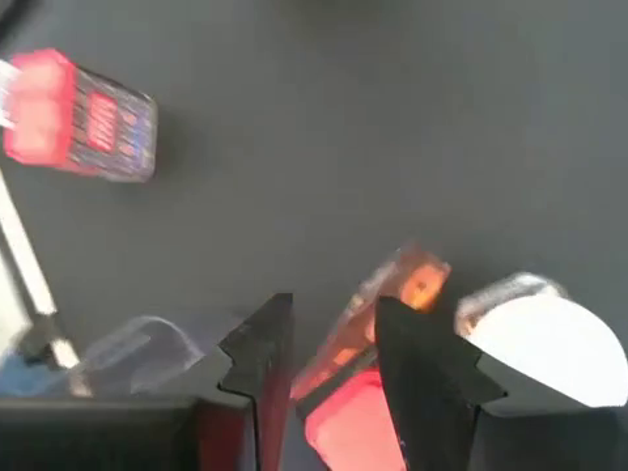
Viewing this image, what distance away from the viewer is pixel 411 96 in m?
0.26

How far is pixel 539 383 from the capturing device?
2.50 inches

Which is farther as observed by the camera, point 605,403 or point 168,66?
point 168,66

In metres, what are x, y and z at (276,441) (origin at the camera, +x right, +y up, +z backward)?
(-0.007, -0.040, -0.081)

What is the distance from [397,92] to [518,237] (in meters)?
0.11

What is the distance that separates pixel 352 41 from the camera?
270 millimetres

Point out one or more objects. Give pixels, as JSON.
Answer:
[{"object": "packet", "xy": [402, 283]}]

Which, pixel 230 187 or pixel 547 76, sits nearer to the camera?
pixel 547 76

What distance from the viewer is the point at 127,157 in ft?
0.98

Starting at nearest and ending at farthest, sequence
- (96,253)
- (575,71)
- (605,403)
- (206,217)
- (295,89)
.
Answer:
(605,403)
(575,71)
(295,89)
(206,217)
(96,253)

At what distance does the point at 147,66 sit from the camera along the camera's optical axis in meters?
0.33

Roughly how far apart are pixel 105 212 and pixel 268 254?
6.00 inches

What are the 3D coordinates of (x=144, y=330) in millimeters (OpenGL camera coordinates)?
(-94, -53, -231)

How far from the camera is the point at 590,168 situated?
0.22m

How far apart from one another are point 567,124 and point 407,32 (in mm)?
105

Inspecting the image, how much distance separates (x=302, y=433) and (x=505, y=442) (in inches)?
8.80

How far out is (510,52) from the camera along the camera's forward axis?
0.24 m

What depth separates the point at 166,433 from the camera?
0.04 m
